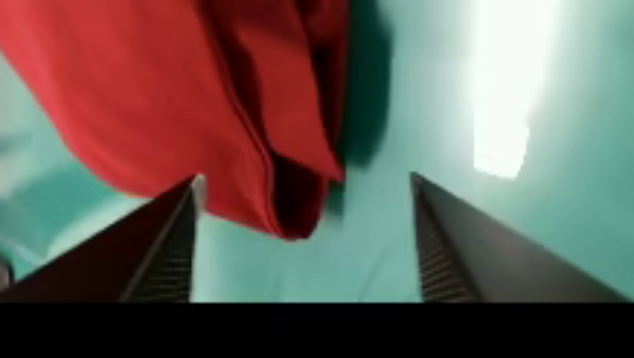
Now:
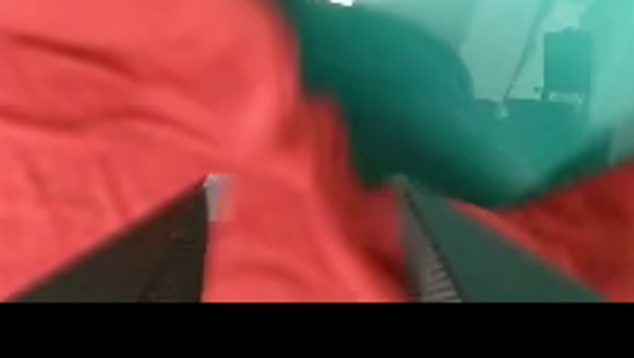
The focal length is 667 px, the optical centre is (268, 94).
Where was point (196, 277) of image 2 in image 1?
on the gripper
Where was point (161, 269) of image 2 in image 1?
on the gripper
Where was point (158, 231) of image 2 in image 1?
on the gripper
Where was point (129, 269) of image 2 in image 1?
on the gripper
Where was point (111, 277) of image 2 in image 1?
on the gripper
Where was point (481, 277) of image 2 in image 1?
on the gripper
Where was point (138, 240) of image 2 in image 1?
on the gripper
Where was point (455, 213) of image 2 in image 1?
on the gripper
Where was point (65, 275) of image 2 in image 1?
on the gripper
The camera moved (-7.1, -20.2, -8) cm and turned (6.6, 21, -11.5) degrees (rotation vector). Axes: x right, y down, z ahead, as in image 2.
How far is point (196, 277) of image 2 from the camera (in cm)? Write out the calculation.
Match in image 1: it moves with the camera, so can't triangulate
Depth ≈ 15.0 cm
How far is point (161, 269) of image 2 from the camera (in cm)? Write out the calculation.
Match in image 1: it moves with the camera, so can't triangulate
Depth ≈ 12.1 cm
